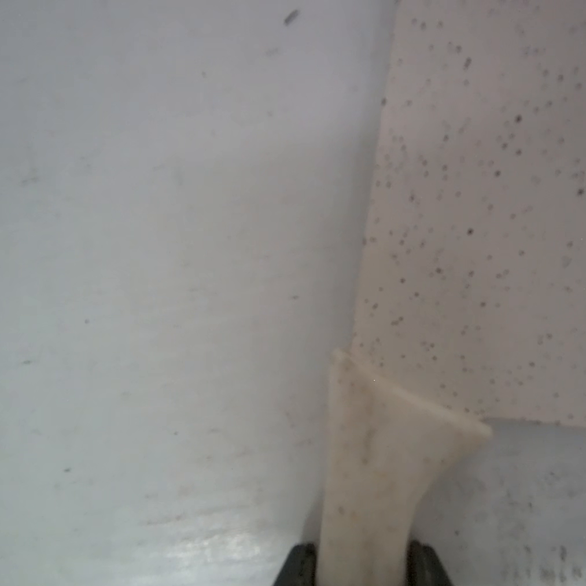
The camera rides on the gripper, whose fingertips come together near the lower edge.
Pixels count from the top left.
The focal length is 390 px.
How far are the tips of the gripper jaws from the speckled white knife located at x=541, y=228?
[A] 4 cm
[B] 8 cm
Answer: B
